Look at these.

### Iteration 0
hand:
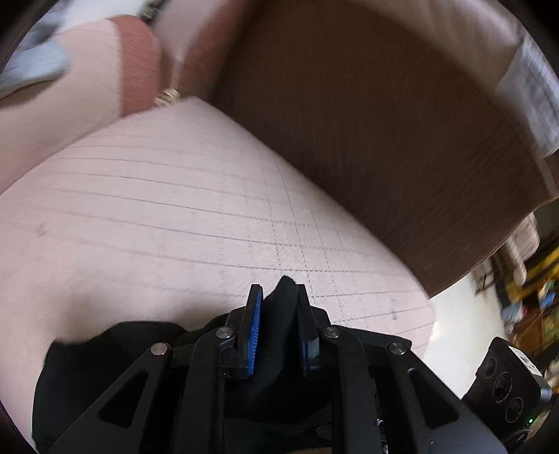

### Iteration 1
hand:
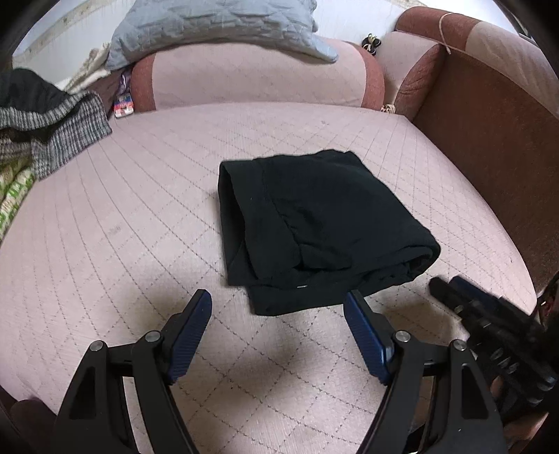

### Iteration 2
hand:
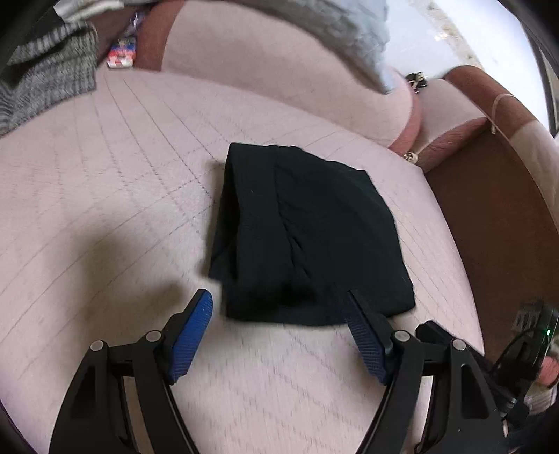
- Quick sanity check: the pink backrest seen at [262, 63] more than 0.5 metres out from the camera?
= No.
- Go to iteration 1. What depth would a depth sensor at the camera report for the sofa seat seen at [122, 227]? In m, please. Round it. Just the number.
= 0.22
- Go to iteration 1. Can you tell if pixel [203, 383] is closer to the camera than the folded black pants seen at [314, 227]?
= Yes.
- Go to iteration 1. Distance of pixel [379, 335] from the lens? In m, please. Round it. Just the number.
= 0.07
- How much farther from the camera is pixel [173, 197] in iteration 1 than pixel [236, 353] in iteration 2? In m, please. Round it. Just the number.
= 0.11
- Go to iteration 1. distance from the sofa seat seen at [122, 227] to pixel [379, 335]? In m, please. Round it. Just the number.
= 0.28
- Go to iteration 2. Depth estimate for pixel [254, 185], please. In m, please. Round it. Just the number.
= 0.17
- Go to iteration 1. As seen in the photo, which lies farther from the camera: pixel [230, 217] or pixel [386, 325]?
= pixel [230, 217]
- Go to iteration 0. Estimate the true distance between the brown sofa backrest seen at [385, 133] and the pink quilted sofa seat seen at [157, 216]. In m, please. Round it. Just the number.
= 0.36
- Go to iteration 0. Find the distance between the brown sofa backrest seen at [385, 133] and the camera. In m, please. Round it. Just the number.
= 0.29
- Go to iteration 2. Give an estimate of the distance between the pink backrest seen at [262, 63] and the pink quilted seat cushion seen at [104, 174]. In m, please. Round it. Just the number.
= 0.37
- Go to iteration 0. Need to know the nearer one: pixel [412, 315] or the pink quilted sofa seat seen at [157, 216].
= pink quilted sofa seat seen at [157, 216]
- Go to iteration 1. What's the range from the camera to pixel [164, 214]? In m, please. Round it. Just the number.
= 0.23
